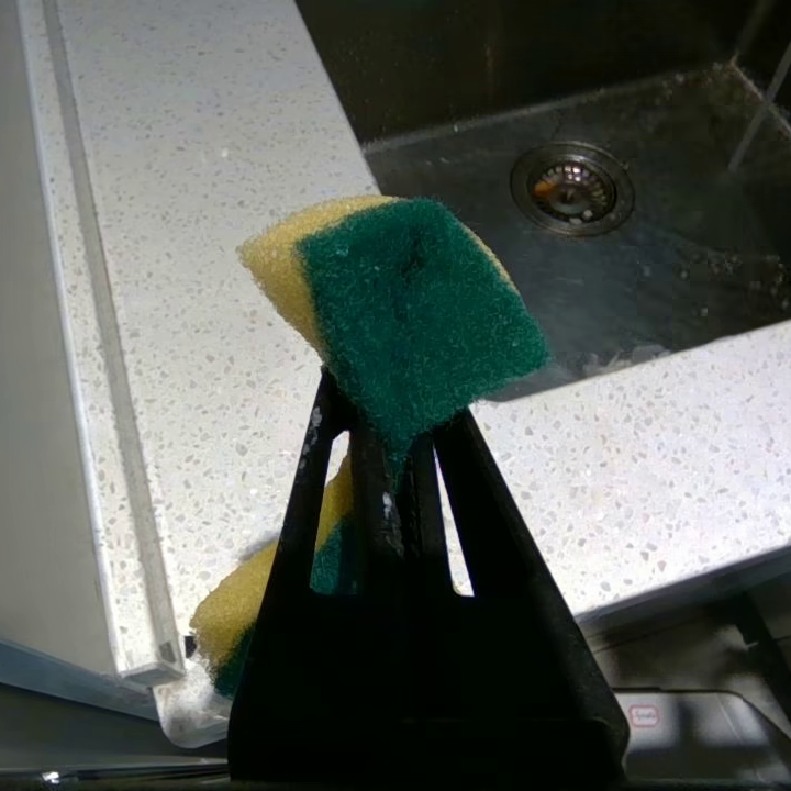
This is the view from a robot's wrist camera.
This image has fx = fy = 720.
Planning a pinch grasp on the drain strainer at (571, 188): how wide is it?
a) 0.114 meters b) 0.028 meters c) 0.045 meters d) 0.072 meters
a)
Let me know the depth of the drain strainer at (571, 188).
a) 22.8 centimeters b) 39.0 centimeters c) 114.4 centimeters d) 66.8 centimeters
d)
